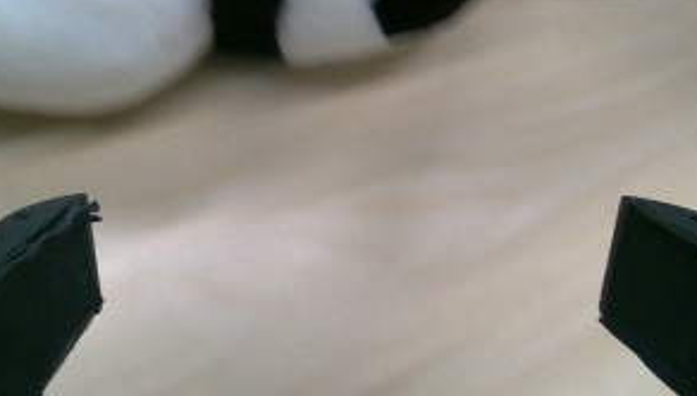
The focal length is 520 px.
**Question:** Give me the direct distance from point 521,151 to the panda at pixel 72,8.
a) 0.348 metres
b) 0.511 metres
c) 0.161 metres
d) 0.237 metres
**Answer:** c

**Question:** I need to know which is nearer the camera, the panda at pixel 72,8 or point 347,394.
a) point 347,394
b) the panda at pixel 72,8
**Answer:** b

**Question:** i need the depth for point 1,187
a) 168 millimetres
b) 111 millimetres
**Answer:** a

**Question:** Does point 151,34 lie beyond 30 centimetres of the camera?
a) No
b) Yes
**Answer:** a

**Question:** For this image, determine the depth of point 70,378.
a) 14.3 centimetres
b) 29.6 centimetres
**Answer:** a

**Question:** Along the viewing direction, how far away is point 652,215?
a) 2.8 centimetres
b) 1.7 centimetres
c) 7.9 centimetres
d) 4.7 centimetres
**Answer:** c

